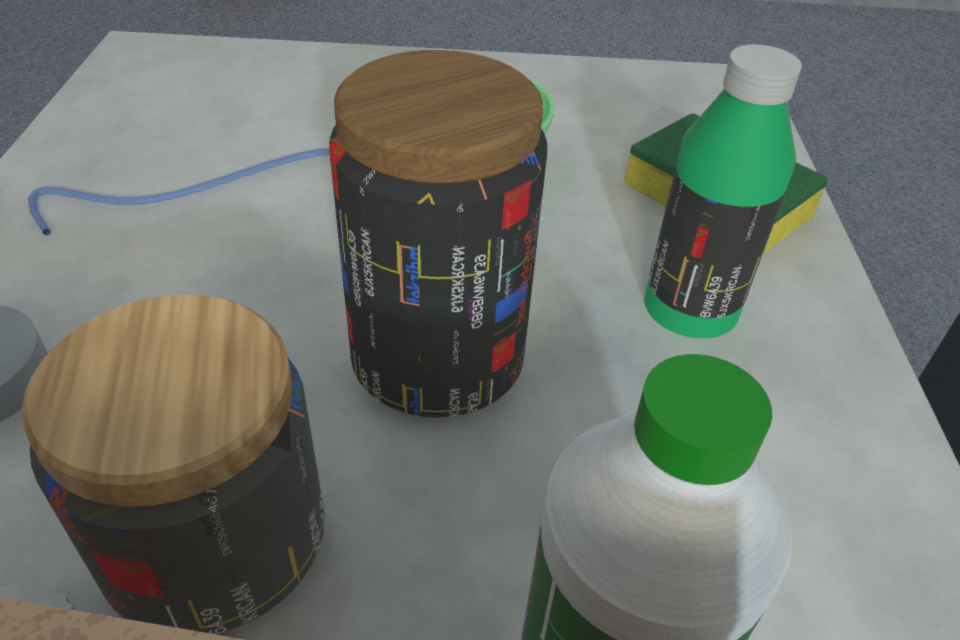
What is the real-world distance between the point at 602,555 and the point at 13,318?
1.056ft

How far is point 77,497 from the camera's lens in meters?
0.24

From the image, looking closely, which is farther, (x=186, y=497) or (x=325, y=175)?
(x=325, y=175)

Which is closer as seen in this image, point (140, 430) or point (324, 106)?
point (140, 430)

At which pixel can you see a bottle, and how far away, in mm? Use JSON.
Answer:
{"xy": [664, 516], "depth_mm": 193}

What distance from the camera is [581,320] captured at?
429 mm

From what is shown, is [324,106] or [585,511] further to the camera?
[324,106]

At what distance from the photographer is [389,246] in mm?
305

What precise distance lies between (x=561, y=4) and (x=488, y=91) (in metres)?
2.96

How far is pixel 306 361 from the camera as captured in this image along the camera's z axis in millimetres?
400

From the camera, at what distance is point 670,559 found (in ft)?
0.64

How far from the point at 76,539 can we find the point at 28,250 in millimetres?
255

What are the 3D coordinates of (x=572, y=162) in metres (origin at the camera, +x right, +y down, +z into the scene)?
(0.063, -0.107, 0.541)

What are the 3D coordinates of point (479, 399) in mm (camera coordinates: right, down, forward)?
(0, 37, 369)

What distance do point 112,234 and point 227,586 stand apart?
0.27 m

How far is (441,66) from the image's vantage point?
0.32 metres

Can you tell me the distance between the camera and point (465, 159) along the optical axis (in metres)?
0.28

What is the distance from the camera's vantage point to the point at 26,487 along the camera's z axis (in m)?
0.34
